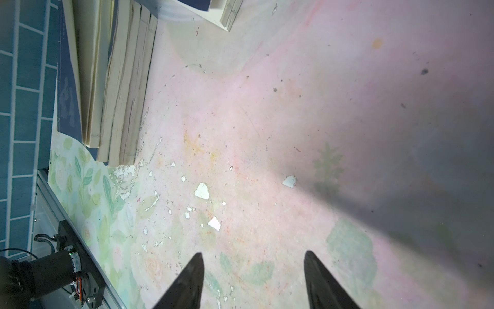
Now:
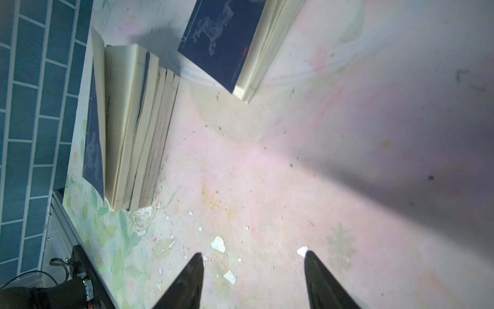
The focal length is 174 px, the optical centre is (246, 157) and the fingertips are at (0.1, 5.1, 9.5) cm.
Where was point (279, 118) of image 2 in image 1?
[262, 40]
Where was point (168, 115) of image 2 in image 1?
[146, 61]
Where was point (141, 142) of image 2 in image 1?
[116, 86]
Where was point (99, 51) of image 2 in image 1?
out of view
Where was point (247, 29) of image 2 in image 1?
out of view
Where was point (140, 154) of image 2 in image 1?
[116, 100]
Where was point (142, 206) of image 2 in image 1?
[123, 163]
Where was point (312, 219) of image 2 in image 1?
[297, 144]
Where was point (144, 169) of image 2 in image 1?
[123, 120]
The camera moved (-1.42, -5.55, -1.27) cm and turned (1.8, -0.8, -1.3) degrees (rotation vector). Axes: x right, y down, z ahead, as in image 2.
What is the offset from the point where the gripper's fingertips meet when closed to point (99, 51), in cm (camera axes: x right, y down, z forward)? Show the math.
In image 1: out of view, so can't triangulate
Depth ≈ 20.2 cm
Right of the camera ≈ -17.2 cm
Down from the camera ≈ -11.6 cm
Offset = (right, down, depth) − fingertips = (-17.2, -11.6, 20.2) − (0.1, 5.1, 9.5) = (-17.3, -16.7, 10.7) cm
Between the fingers? no
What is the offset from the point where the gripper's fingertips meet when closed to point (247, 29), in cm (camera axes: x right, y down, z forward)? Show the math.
In image 1: out of view, so can't triangulate
Depth ≈ 16.8 cm
Right of the camera ≈ 0.0 cm
Down from the camera ≈ -11.5 cm
Offset = (right, down, depth) − fingertips = (0.0, -11.5, 16.8) − (0.1, 5.1, 9.5) = (-0.1, -16.6, 7.3) cm
Between the fingers? no
